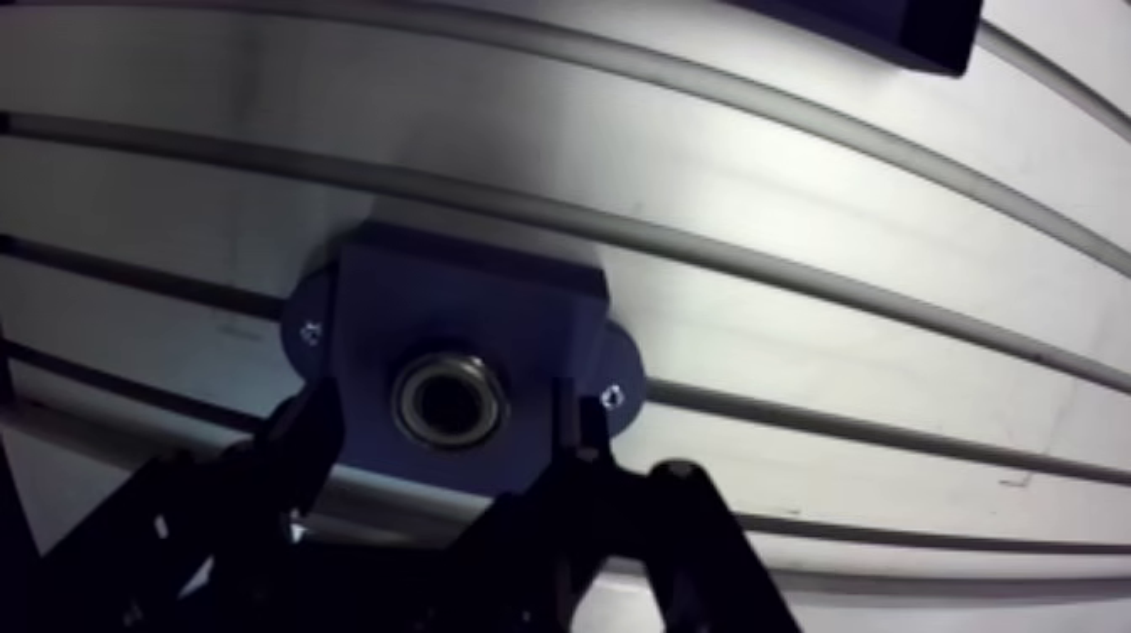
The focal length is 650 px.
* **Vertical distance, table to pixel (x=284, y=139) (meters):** 0.000
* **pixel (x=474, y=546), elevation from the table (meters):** 0.113
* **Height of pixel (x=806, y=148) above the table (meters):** 0.000
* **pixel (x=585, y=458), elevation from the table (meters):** 0.081
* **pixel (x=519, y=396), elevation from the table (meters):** 0.025
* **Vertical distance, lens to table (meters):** 0.186
